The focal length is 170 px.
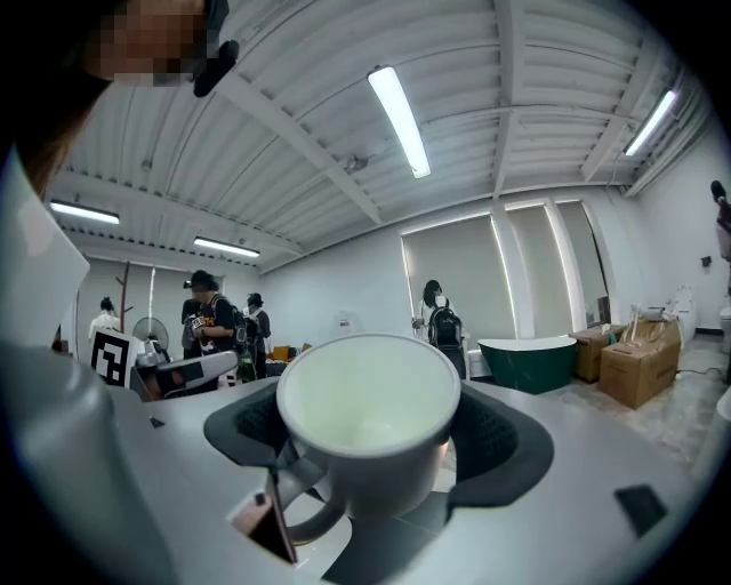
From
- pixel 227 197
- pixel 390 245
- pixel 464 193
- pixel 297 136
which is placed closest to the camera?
pixel 297 136

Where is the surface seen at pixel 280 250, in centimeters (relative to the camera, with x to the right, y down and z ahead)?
(-237.4, -114.0, 438.4)

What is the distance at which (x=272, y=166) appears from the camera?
5.918ft

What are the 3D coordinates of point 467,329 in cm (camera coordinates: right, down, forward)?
(177.2, 65.7, 276.3)

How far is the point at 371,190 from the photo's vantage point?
2.599 metres

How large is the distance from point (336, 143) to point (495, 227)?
2.915 metres

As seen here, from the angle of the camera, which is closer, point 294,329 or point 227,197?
point 227,197

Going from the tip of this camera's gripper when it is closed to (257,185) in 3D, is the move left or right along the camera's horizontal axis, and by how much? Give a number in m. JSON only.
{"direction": "left", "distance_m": 1.603}

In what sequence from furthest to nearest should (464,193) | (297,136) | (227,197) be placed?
(464,193) > (227,197) > (297,136)

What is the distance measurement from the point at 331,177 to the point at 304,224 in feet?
5.264

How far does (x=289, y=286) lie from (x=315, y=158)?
145.23 inches

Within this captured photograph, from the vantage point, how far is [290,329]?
4514 millimetres

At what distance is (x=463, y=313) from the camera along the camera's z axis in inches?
111.02

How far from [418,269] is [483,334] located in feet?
5.492

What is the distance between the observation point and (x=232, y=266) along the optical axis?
4.478m

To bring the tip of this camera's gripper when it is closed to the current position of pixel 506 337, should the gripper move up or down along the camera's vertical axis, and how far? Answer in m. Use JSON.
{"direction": "down", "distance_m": 0.720}

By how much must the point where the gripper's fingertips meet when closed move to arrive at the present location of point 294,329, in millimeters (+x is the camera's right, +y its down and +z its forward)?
(-1977, 963, 4340)

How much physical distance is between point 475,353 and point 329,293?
3238 mm

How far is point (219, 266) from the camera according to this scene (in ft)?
13.596

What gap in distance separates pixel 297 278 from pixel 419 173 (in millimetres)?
3889

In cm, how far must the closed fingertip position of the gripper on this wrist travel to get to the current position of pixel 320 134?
236.1

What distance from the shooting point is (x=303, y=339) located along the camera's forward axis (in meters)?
4.277

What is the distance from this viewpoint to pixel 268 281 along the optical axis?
5.134 m

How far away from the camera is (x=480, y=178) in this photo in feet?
7.593

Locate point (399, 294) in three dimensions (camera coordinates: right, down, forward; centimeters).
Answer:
(62.2, 3.7, 330.9)

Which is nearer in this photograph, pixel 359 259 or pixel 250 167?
pixel 250 167

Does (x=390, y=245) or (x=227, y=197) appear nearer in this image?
(x=227, y=197)
